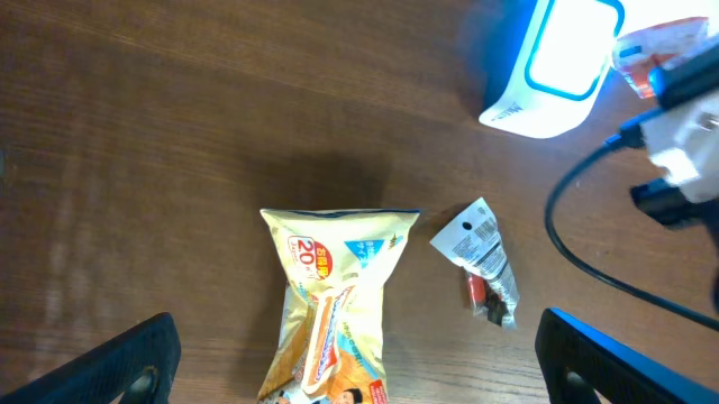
Question: distance camera the spot at pixel (x=128, y=117)
[cm] Round it. Say it as you would aloud.
Answer: thirty-one centimetres

Question: Which would the camera see as farther away: the spot at pixel (x=176, y=63) or the spot at pixel (x=438, y=386)?
Answer: the spot at pixel (x=438, y=386)

Question: Along the viewing direction, how far away is the spot at pixel (x=478, y=67)? [cm] Round it. Say it as you would aloud.
Answer: thirty-eight centimetres

Question: Taking depth into account, what's the distance between the spot at pixel (x=438, y=386) and the spot at pixel (x=254, y=288)? [cm] Round it. Say it as you would aloud.
Answer: twenty-one centimetres

